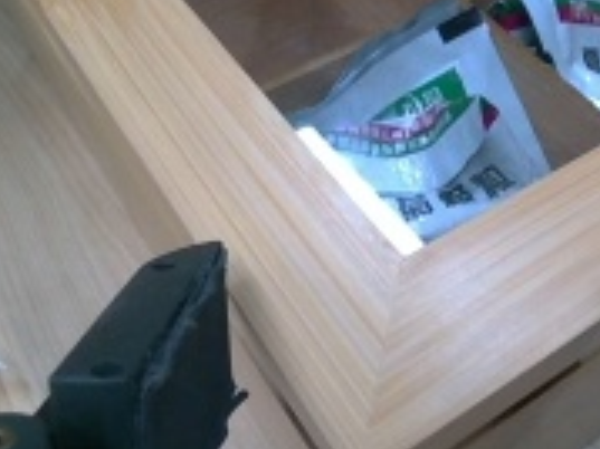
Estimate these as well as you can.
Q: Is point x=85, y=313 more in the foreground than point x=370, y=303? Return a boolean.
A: False
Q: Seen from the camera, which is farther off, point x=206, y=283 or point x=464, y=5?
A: Point x=464, y=5.
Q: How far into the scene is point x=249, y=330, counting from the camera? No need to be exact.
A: 0.09 metres.
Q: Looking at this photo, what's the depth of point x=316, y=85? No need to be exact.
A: 0.15 metres.
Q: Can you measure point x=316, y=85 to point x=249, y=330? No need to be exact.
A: 0.08 metres.
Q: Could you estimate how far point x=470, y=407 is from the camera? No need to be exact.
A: 0.09 metres.
